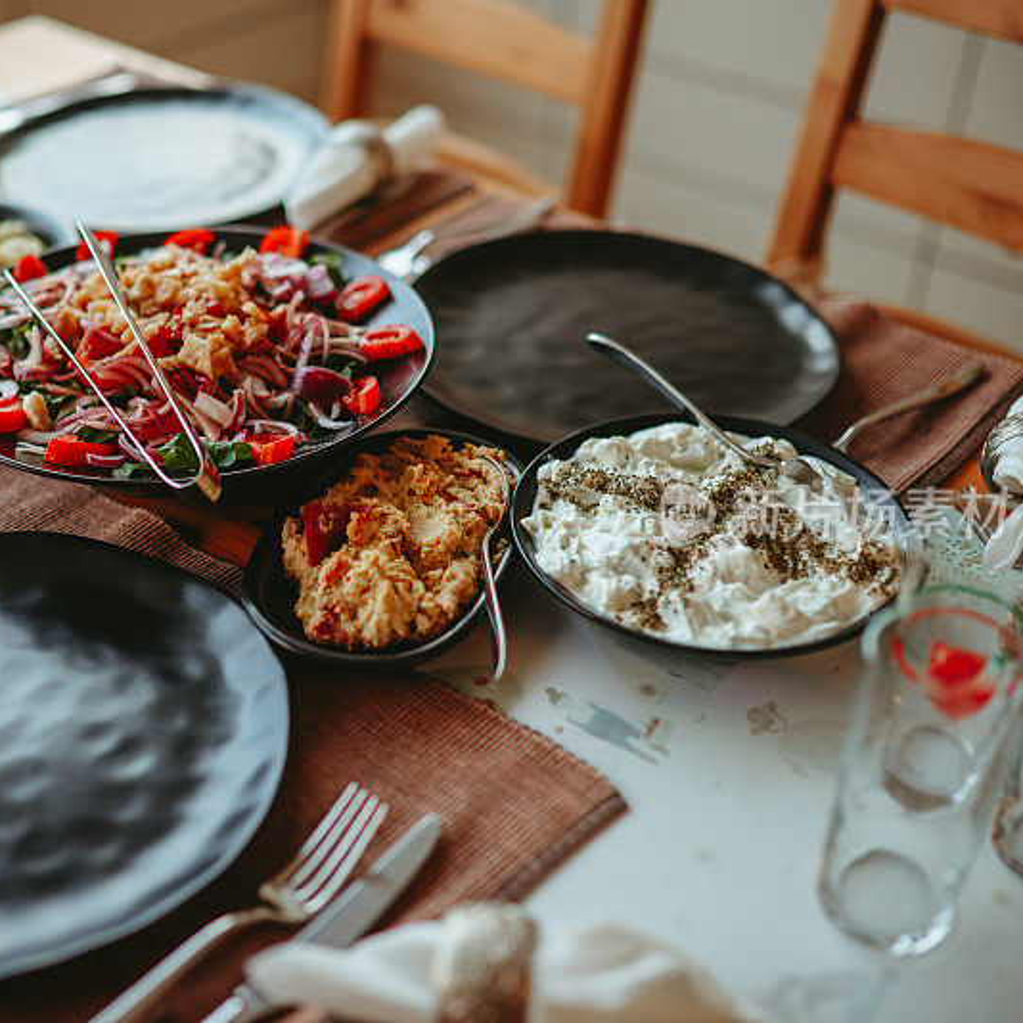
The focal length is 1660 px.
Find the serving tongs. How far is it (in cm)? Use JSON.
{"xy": [175, 407], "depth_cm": 81.8}
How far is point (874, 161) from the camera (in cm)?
115.2
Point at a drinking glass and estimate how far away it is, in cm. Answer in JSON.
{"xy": [926, 757], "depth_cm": 62.9}
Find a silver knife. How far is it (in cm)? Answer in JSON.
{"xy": [8, 117], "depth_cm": 121.4}
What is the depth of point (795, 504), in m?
0.78
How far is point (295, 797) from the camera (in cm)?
70.8
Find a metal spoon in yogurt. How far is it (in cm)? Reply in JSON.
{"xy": [704, 420], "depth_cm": 82.0}
